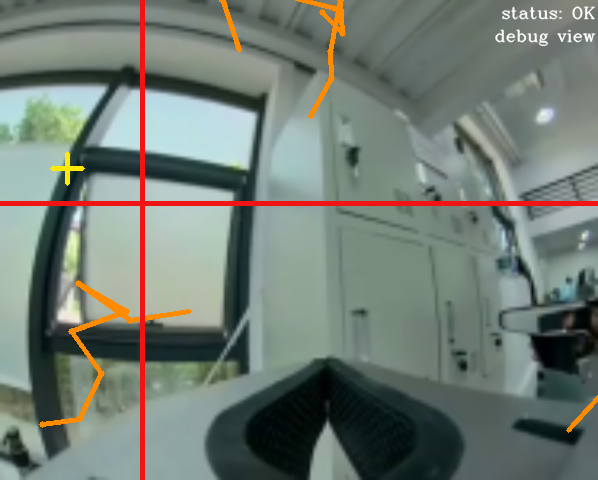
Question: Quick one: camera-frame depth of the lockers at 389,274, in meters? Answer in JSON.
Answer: {"answer_m": 0.40}

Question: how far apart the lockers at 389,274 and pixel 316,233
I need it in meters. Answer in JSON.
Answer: {"answer_m": 0.17}

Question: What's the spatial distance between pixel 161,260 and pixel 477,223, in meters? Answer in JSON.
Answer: {"answer_m": 1.46}

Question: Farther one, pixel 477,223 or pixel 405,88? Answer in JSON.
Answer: {"answer": "pixel 405,88"}

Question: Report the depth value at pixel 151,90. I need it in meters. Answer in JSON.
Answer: {"answer_m": 1.11}

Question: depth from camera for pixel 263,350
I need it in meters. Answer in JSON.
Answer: {"answer_m": 0.63}

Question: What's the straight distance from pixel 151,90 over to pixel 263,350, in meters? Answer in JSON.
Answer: {"answer_m": 1.67}

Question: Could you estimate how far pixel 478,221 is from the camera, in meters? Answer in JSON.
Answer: {"answer_m": 0.72}

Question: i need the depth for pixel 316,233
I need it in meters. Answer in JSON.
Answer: {"answer_m": 0.39}

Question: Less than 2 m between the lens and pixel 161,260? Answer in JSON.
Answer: {"answer": true}

